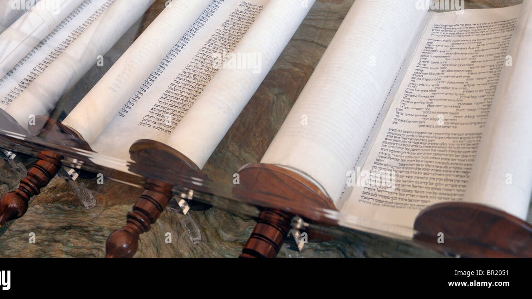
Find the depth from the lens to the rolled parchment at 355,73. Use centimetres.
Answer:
About 114.0 centimetres from the camera.
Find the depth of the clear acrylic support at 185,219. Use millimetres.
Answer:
The clear acrylic support at 185,219 sits about 1157 millimetres away.
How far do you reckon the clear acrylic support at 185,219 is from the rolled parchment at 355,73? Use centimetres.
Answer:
The distance is about 33.1 centimetres.
